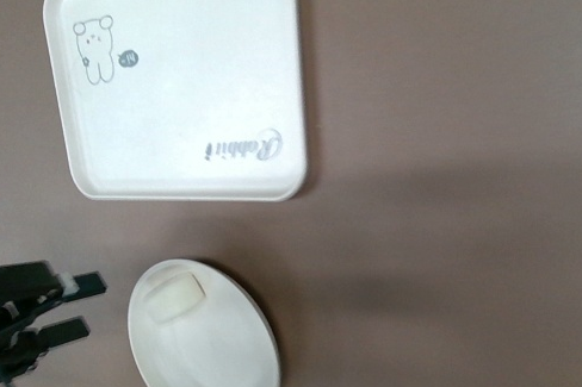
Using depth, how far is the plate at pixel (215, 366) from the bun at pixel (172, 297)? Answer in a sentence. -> Measured in 3D, the distance from the plate at pixel (215, 366) to the bun at pixel (172, 297) is 8.8 centimeters.
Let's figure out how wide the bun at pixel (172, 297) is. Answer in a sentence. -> Edge to edge, the bun at pixel (172, 297) spans 3.9 centimeters.
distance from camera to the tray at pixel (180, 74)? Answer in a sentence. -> The tray at pixel (180, 74) sits 43.0 centimeters from the camera.
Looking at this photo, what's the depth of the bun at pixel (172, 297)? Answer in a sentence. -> Along the camera's viewing axis, the bun at pixel (172, 297) is 48.1 centimeters out.
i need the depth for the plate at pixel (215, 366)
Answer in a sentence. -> In this image, the depth of the plate at pixel (215, 366) is roughly 49.8 centimeters.
